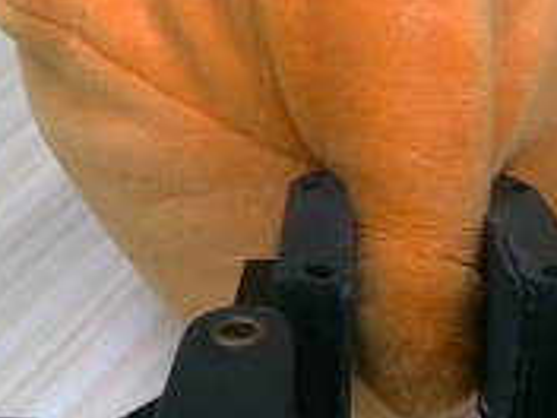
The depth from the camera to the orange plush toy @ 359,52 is 8.8 centimeters.
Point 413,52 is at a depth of 8.6 centimeters.
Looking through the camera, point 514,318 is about 7.6 centimeters away.
